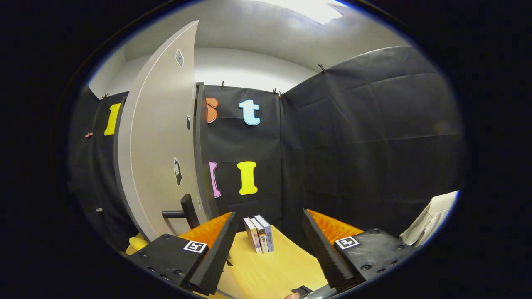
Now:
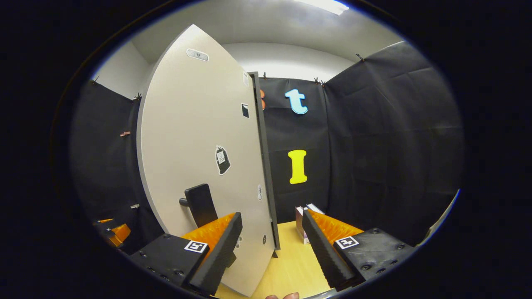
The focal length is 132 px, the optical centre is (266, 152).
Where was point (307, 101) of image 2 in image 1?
[261, 112]
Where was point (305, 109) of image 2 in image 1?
[257, 120]
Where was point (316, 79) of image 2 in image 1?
[274, 90]
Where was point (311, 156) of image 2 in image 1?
[261, 167]
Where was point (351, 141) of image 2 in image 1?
[302, 153]
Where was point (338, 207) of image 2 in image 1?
[291, 218]
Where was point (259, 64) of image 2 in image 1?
[218, 72]
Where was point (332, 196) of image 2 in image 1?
[285, 207]
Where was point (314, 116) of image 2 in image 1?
[266, 127]
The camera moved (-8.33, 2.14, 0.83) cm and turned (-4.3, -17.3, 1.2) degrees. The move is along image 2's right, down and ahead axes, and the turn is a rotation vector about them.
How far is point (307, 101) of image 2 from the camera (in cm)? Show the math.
In image 1: (261, 112)
Lens distortion: too large to triangulate
Depth ≈ 106.3 cm
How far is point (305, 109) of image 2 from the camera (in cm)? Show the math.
In image 1: (257, 120)
Lens distortion: too large to triangulate
Depth ≈ 104.6 cm
